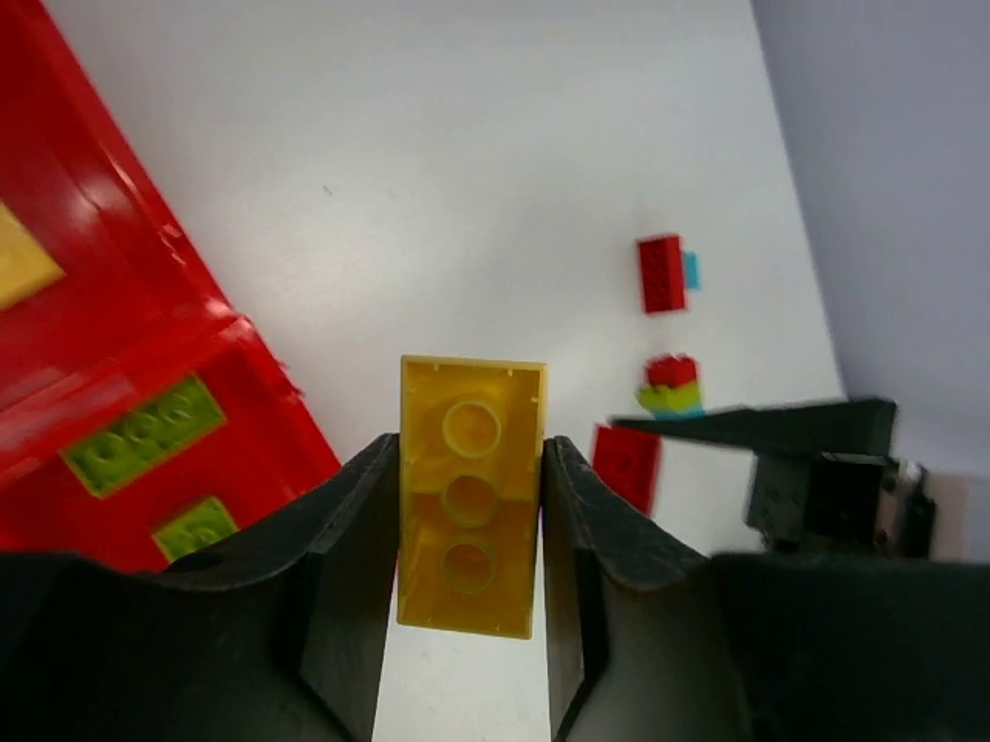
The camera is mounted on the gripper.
Prompt: Would a robot that picked up the yellow brick seen at column 472, row 413 and carried it to the red lego seen at column 661, row 262 need to move it farther from the camera or closer to the camera?
(A) farther
(B) closer
Response: (A)

Prompt: The camera is staying still. Which way should the red lego seen at column 661, row 262 move so it's centred from side to side in the photo?
(A) right
(B) left
Response: (B)

Prompt: Which side is the red lego seen at column 661, row 262 on compared to the yellow brick seen at column 472, row 413 in the image, right or left?
(A) left
(B) right
Response: (B)

Prompt: Quick check: is the red lego seen at column 661, row 262 less than 2.1 centimetres wide?
(A) Yes
(B) No
Response: (B)

Prompt: Up or down in the image: which way must the yellow brick seen at column 472, row 413 move to reach the red lego seen at column 661, row 262?
(A) down
(B) up
Response: (B)

